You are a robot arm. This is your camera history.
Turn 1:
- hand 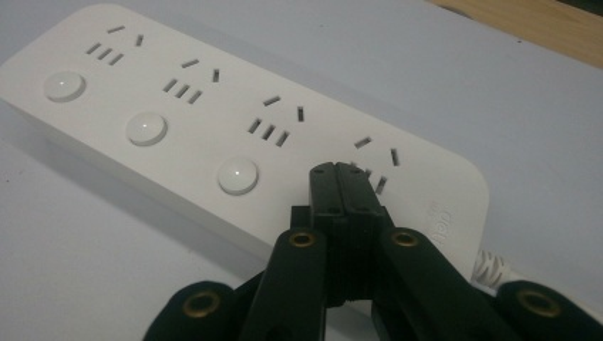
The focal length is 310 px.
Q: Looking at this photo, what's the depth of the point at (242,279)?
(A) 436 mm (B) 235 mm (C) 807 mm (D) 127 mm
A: D
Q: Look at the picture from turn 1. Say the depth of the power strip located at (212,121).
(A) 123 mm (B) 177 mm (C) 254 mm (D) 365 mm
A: A
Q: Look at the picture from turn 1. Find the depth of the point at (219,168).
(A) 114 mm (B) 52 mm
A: A
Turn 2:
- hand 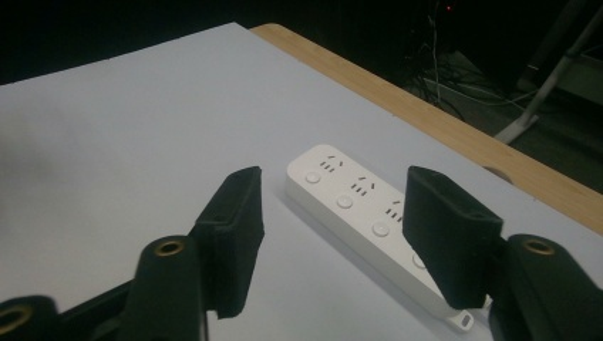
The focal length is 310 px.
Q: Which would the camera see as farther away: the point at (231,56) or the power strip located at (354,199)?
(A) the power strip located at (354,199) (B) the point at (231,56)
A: B
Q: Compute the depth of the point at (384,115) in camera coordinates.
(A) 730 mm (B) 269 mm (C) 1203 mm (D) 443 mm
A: D
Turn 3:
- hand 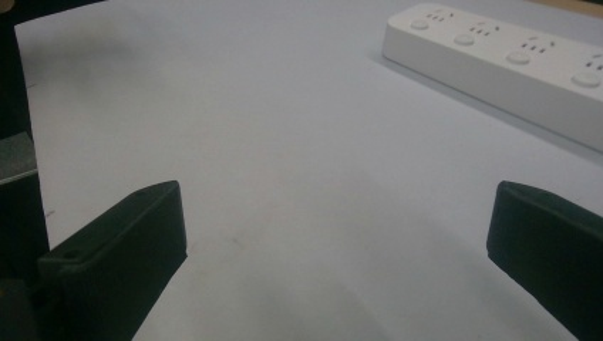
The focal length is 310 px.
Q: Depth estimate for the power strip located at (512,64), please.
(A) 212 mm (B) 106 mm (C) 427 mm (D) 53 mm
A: A
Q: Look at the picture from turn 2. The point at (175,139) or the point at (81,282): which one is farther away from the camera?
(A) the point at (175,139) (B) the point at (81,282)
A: A
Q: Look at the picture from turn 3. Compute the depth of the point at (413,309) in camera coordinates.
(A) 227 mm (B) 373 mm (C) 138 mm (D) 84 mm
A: C
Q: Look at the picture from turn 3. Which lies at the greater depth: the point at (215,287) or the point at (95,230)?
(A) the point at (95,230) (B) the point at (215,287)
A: B
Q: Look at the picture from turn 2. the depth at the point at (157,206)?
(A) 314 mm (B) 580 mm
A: A
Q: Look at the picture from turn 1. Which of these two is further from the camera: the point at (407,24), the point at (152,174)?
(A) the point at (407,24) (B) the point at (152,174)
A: A
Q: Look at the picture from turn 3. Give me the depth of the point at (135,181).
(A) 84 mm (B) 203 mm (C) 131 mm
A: B
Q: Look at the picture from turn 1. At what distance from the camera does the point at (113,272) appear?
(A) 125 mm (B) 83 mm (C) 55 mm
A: A
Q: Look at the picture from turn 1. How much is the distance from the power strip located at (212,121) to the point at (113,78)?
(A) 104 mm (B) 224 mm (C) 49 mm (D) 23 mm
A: C
